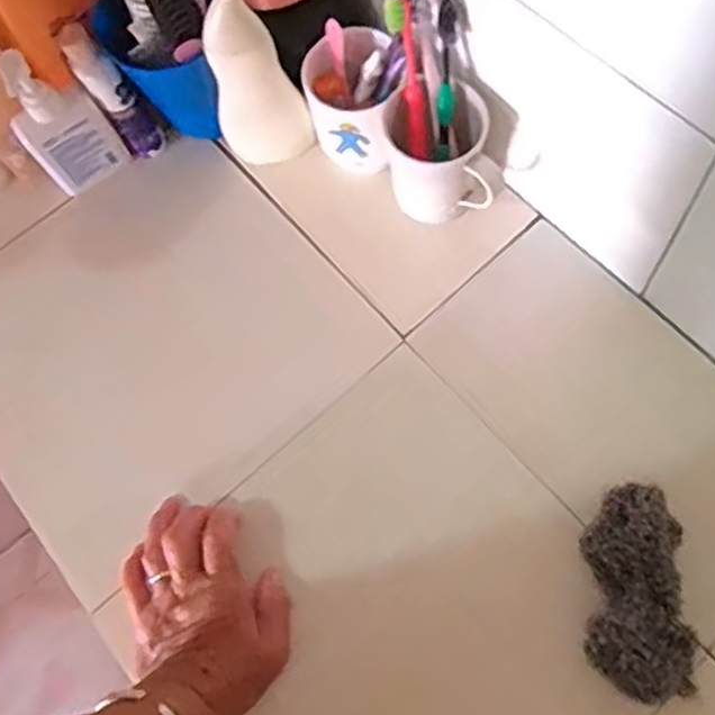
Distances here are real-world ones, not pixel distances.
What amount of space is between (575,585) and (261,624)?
0.219 m

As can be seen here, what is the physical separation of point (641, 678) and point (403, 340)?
0.284 metres

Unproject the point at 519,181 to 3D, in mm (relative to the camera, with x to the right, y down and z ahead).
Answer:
(131, -142, 618)

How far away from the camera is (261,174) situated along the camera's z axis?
70.0 centimetres

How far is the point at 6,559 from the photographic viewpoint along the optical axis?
4.341ft

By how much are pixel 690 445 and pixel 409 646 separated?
0.250 metres

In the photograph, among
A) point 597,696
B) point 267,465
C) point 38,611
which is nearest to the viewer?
point 597,696

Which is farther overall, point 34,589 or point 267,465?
point 34,589

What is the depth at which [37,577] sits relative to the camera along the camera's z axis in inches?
52.22

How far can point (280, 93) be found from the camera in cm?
61.4

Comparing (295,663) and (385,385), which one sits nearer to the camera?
(295,663)

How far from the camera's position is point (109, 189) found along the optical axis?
69.5 centimetres

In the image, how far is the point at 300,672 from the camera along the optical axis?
0.564m

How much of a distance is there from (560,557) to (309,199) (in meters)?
0.364

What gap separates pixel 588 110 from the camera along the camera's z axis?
1.872 ft

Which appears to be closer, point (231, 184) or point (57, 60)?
point (57, 60)

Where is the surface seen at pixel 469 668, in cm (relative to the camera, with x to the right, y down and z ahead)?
(7.8, 21.3, 56.6)

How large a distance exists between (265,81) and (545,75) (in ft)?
0.702

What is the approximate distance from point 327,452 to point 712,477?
0.931 feet

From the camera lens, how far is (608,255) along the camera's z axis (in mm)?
610

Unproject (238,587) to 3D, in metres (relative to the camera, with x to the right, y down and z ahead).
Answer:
(-0.078, 0.151, 0.551)

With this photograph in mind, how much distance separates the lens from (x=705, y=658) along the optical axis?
0.536m

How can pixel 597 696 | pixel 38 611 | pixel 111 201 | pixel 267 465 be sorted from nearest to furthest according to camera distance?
pixel 597 696 < pixel 267 465 < pixel 111 201 < pixel 38 611
